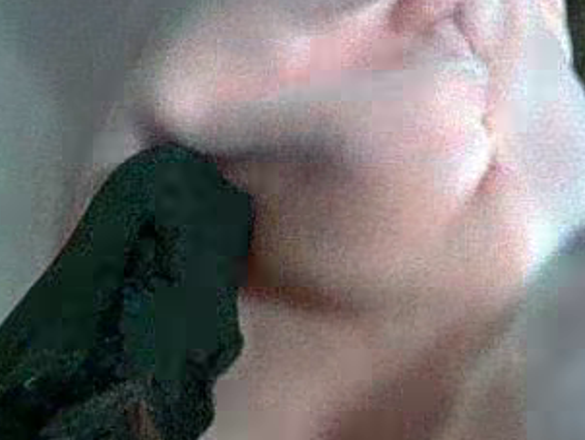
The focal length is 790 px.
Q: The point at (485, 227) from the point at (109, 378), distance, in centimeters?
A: 5.2 centimeters
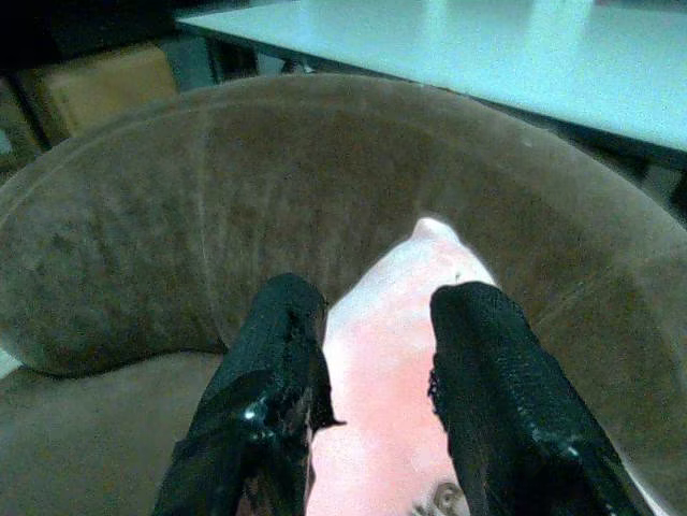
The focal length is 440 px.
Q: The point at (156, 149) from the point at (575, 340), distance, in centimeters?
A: 49.6 centimeters
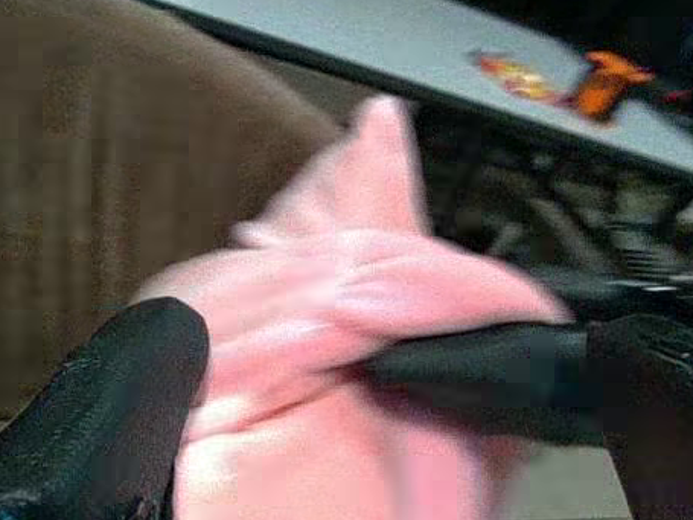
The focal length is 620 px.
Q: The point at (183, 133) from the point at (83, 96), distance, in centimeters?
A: 8.4 centimeters
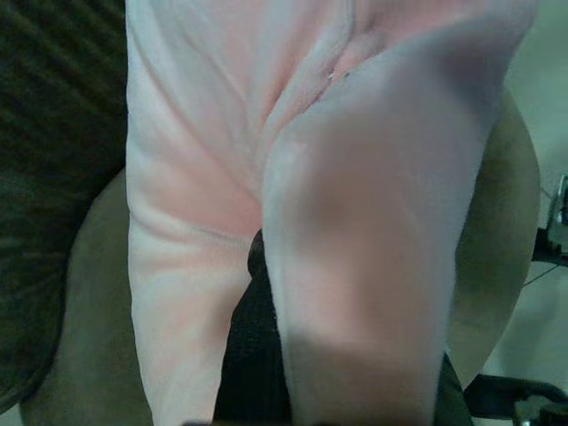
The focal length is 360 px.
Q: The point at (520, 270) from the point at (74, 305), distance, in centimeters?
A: 56.7 centimeters
